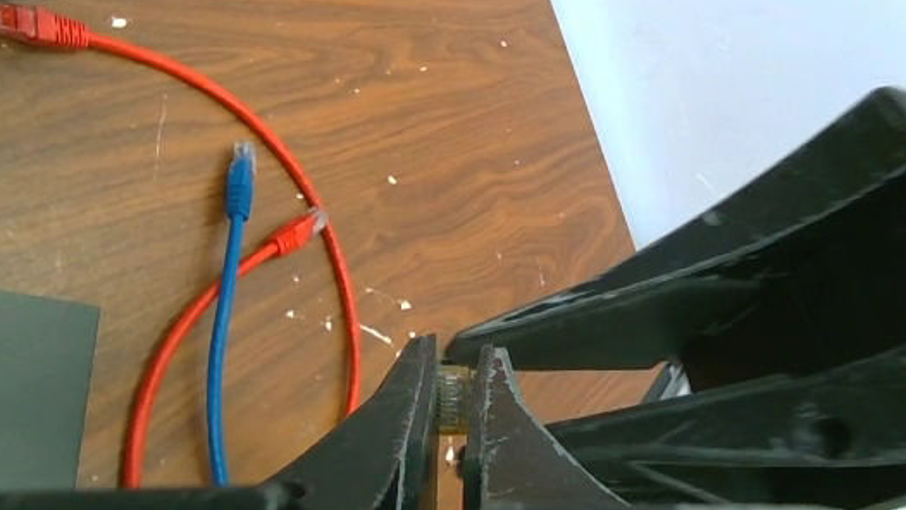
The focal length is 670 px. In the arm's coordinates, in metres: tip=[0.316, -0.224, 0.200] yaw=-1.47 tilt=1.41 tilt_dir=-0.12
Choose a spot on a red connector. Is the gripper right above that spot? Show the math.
Red connector: at (33, 24)
Spot straight below the gripper: (458, 355)
Offset right in the image ≈ -0.062 m
Offset up in the image ≈ 0.153 m
Image right, in the arm's axes = (cos(yaw), sin(yaw)) = (cos(-1.47), sin(-1.47)) = (0.101, -0.995)
Image up, in the arm's axes = (-sin(yaw), cos(yaw)) = (0.995, 0.101)
Move = offset right * image right + offset up * image up = -0.062 * (0.101, -0.995) + 0.153 * (0.995, 0.101) = (0.146, 0.077) m
New position = tip + move = (0.316, -0.224) + (0.146, 0.077) = (0.462, -0.147) m
Distance to move = sqrt(0.146^2 + 0.077^2) = 0.165 m
Lined up (within 0.02 m)? 0.165 >= 0.02, so no
